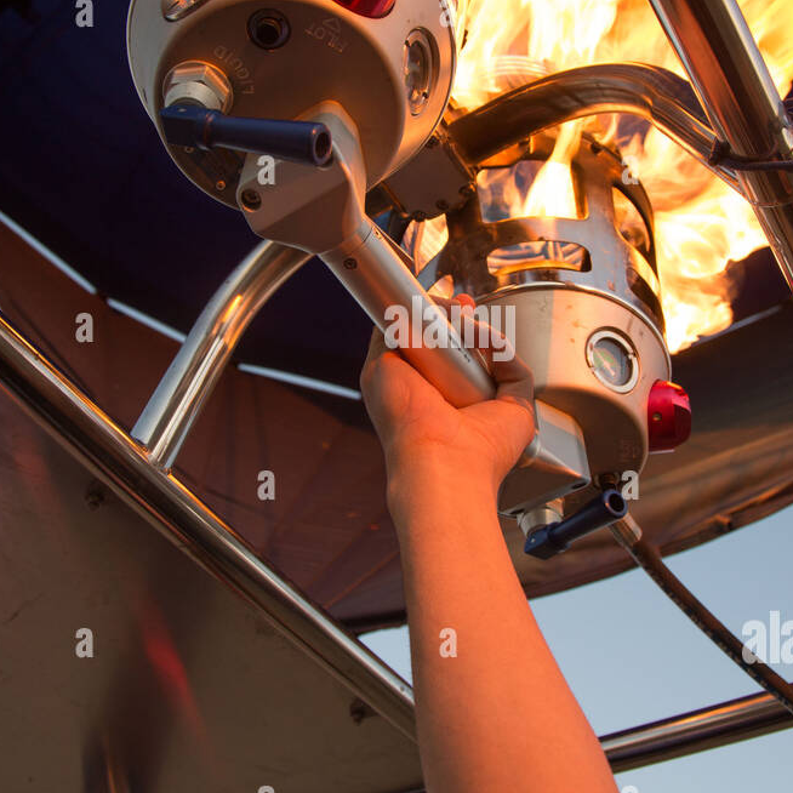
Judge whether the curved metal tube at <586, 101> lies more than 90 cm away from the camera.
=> yes
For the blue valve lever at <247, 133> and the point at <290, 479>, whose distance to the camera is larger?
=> the point at <290, 479>
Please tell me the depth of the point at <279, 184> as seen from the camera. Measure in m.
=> about 1.088 m
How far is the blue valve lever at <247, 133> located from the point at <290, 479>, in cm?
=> about 126.1 cm
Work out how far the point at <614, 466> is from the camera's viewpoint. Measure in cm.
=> about 146.3 cm
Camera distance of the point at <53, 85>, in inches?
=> about 71.2 in
